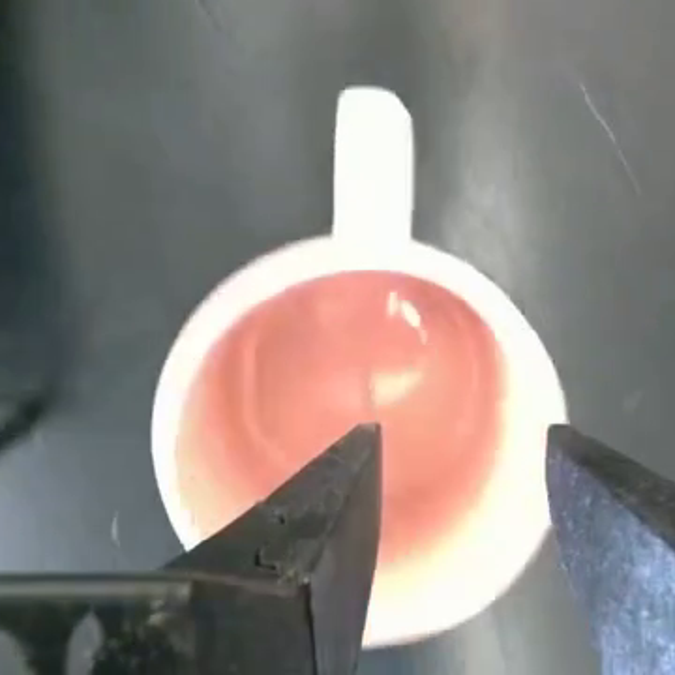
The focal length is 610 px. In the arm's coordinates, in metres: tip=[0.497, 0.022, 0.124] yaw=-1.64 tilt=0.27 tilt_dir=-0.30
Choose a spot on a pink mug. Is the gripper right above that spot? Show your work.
Pink mug: pixel (349, 357)
Where the gripper would land: (419, 370)
Offset right in the image ≈ -0.025 m
Offset up in the image ≈ 0.005 m
Image right, in the arm's axes = (cos(yaw), sin(yaw)) = (cos(-1.64), sin(-1.64)) = (-0.069, -0.998)
Image up, in the arm's axes = (-sin(yaw), cos(yaw)) = (0.998, -0.069)
Move = offset right · image right + offset up · image up = -0.025 · (-0.069, -0.998) + 0.005 · (0.998, -0.069) = (0.007, 0.025) m
Goal = tip + move = (0.497, 0.022) + (0.007, 0.025) = (0.504, 0.047) m
Length of the move = √(0.007² + 0.025²) = 0.026 m
Lined up (within 0.02 m)? 0.026 ≥ 0.02, so no
